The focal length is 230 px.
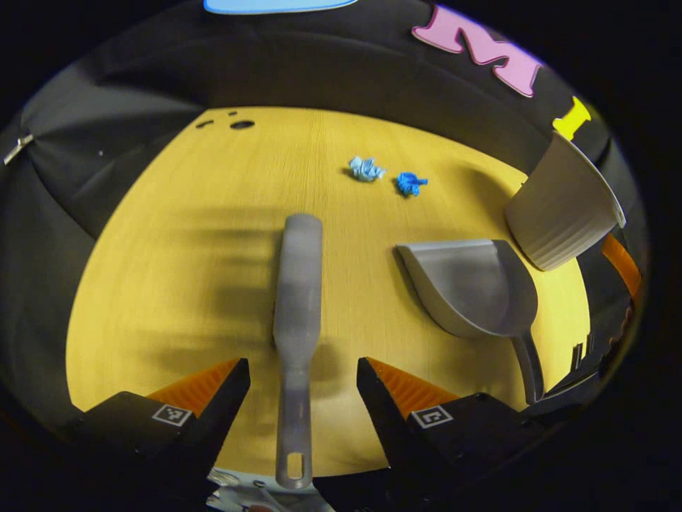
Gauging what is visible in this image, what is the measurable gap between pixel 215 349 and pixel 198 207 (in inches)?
7.55

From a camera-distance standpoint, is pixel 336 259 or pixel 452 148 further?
pixel 452 148

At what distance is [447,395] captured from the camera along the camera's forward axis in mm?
87

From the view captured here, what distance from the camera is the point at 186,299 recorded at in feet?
0.597

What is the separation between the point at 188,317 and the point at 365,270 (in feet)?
0.633

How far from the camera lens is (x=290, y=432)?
0.100 m

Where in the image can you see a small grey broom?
[297, 306]

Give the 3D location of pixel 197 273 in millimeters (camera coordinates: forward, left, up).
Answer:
(198, 145, -20)

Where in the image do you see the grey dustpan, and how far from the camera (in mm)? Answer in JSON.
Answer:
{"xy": [472, 284], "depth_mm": 265}

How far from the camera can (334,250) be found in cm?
25.3

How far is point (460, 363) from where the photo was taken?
21.0 cm

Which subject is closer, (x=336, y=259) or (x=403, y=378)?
(x=403, y=378)

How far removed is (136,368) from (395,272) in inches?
12.27

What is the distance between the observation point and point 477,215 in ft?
1.169

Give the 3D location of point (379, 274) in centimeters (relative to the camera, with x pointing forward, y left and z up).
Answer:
(25.0, -4.3, -2.3)

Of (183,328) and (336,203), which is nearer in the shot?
(183,328)

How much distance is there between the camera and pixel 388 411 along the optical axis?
8.4 cm

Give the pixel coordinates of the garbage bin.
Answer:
(561,210)

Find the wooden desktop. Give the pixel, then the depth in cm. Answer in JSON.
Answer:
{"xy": [192, 235], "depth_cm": 21.6}

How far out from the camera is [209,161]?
10.92 inches

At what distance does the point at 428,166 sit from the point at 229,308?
17.69 inches
